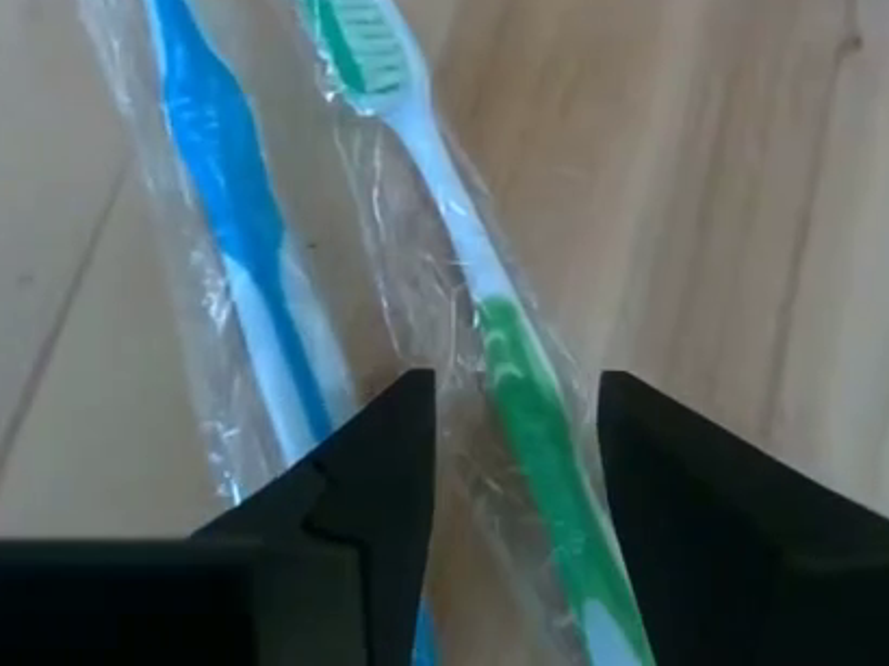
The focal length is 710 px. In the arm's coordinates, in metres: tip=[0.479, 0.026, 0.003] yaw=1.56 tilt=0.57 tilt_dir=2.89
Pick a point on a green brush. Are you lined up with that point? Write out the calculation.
Green brush: pixel (532, 393)
Where the gripper would land: (502, 398)
Offset right in the image ≈ 0.006 m
Offset up in the image ≈ 0.001 m
Image right, in the arm's axes = (cos(yaw), sin(yaw)) = (cos(1.56), sin(1.56)) = (0.011, 1.000)
Image up, in the arm's axes = (-sin(yaw), cos(yaw)) = (-1.000, 0.011)
Move = offset right × image right + offset up × image up = 0.006 × (0.011, 1.000) + 0.001 × (-1.000, 0.011) = (-0.001, 0.006) m
New position = tip + move = (0.479, 0.026) + (-0.001, 0.006) = (0.478, 0.032) m
Distance to move = √((-0.001)² + 0.006²) = 0.006 m
Lined up (within 0.02 m)? 0.006 < 0.02, so yes
